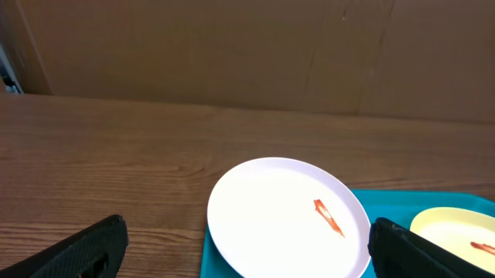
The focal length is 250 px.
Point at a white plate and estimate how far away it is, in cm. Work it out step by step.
Location: (277, 240)
Edges: (207, 217), (367, 217)
Size in the image = 367 - 207 = 160 px
Real size ≈ 18.4 cm
Distance = focal length · real size / size in the image = 250 · 18.4 / 160 = 28.8 cm
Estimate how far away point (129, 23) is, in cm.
52.0
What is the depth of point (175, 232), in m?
0.290
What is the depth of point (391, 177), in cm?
41.6
